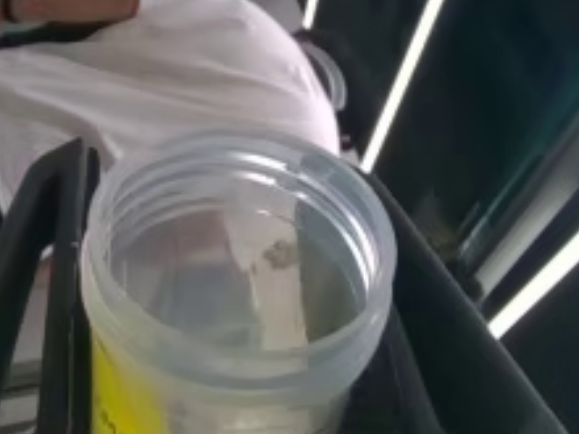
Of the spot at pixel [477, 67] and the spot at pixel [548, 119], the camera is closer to the spot at pixel [548, 119].
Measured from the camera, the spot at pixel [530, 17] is 4.88 m away.
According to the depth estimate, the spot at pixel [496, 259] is 5.34 m from the camera.
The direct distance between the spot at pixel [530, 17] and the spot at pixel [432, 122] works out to 1.09 m.
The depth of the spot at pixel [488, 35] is 5.24 m.
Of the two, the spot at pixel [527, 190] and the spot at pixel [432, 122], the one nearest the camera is the spot at pixel [527, 190].
